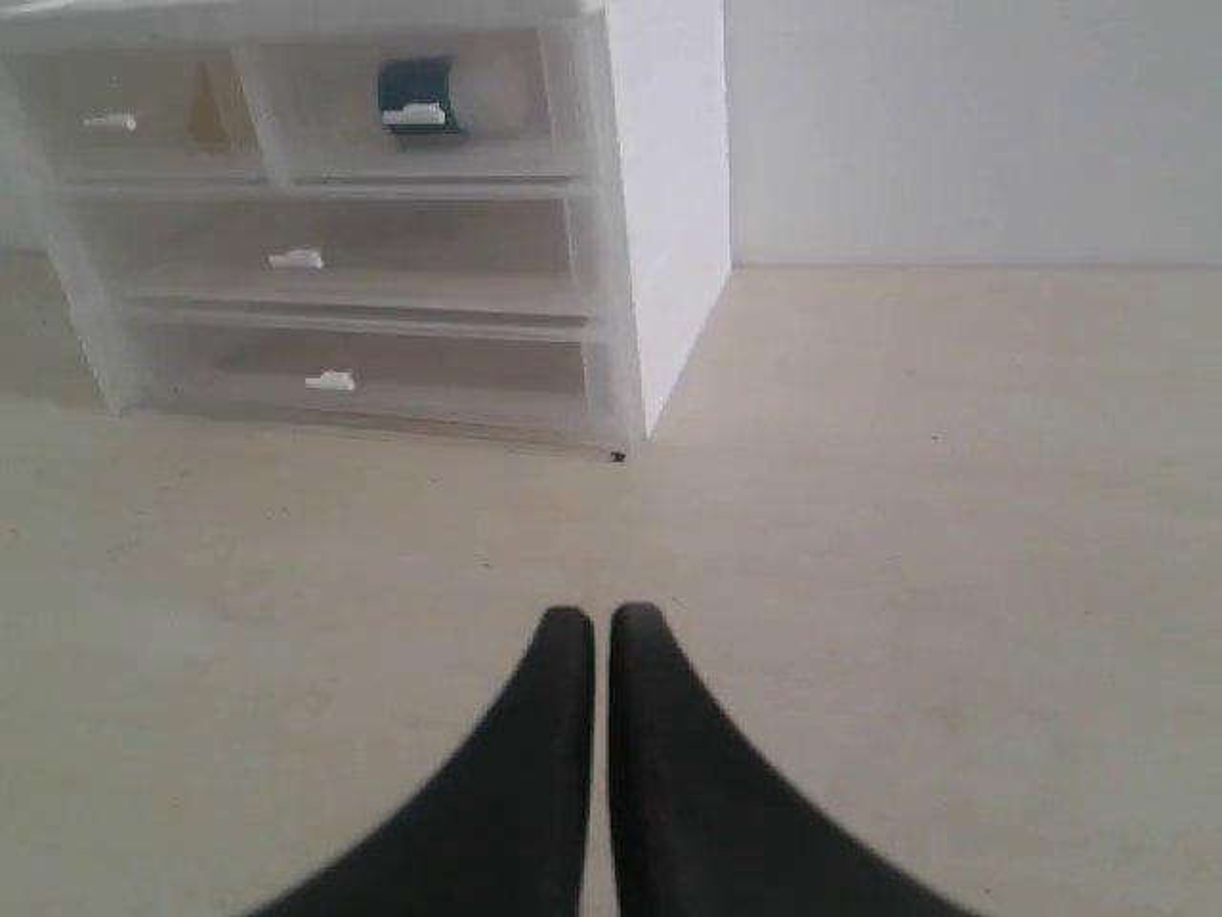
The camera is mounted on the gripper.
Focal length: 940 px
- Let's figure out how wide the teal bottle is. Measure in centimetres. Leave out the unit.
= 3.6
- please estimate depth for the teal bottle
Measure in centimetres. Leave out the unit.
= 44.6
